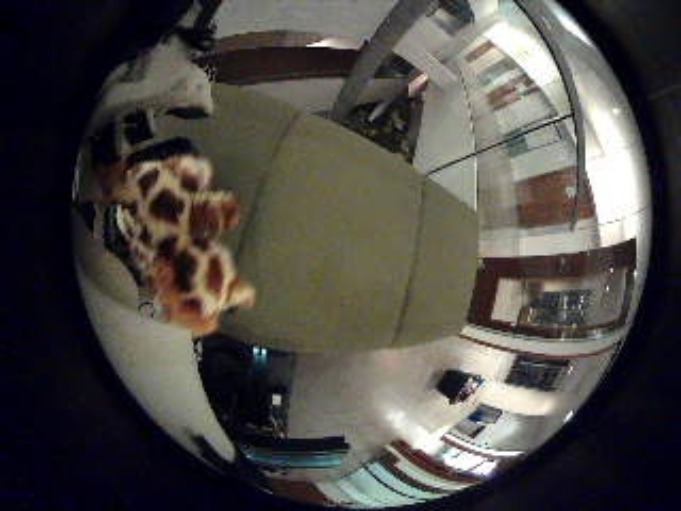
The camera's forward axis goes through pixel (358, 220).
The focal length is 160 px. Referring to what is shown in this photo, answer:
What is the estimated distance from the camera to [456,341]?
131.7 centimetres

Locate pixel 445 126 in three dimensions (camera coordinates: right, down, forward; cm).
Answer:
(193.7, -206.8, 306.0)

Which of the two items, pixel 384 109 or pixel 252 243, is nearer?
pixel 252 243

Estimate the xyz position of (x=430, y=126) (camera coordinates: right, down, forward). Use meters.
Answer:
(1.819, -2.355, 3.591)

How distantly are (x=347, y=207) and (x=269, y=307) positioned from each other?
0.363 meters

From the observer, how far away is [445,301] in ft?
2.104

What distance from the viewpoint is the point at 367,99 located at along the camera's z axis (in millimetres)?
4981

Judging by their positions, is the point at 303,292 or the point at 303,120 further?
the point at 303,120

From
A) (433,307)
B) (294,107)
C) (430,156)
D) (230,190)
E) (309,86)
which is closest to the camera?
(230,190)

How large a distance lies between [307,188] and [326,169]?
8.7 cm

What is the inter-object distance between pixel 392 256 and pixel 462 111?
3909 millimetres

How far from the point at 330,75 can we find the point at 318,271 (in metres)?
5.107

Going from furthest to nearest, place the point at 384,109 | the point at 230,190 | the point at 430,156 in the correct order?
the point at 384,109
the point at 430,156
the point at 230,190

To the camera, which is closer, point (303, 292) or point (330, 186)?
point (303, 292)

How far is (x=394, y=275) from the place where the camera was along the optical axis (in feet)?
1.739

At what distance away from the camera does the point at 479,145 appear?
213.0 cm

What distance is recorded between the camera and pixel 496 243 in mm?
1490

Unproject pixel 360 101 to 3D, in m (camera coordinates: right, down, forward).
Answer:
(-0.011, -4.234, 5.010)

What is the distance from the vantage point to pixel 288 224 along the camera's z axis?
1.317ft

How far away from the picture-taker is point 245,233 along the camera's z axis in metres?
0.350

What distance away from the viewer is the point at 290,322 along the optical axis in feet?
1.193

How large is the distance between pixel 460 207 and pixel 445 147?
2747mm

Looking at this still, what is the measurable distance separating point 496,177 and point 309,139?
242.8 centimetres
